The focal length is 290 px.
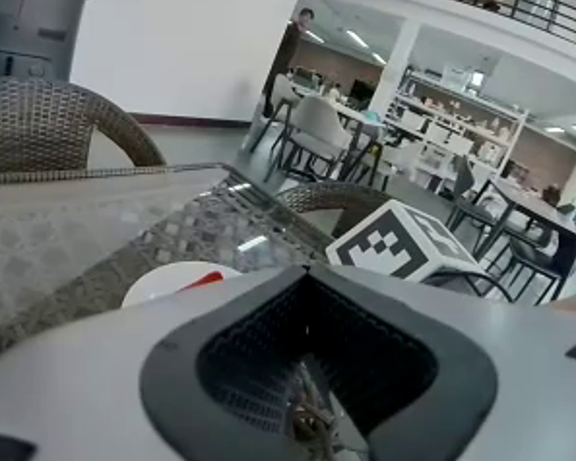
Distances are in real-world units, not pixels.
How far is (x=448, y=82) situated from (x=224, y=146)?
3376mm

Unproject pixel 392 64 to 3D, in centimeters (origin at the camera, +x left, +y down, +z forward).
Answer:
(-159.3, -239.3, 369.4)

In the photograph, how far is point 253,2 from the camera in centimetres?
211.4

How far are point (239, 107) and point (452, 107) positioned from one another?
10.777 ft

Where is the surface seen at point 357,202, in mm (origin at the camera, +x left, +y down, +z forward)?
(-201, -76, 838)

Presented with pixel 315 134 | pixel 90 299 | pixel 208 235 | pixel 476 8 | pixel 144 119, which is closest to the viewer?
pixel 90 299

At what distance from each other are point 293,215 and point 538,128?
23.693 ft

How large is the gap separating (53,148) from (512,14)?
17.211 ft

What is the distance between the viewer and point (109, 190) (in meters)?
0.396

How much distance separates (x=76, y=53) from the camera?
1392 millimetres

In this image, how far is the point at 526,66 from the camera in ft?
9.929

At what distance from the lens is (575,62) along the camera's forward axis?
2414mm

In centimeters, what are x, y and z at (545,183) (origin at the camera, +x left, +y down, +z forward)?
(-585.6, -63.7, 535.9)

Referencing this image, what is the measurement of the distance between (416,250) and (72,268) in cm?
31.9

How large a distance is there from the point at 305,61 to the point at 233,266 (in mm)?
7885

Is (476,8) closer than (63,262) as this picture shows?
No

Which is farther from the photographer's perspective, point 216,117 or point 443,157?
point 443,157

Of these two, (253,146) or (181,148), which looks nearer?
(181,148)

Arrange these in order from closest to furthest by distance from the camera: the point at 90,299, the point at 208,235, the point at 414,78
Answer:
the point at 90,299
the point at 208,235
the point at 414,78

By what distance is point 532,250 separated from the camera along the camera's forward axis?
6.086 feet

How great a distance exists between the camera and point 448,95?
3.809 meters

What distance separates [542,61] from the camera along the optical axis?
8.683ft

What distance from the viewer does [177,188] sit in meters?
0.482
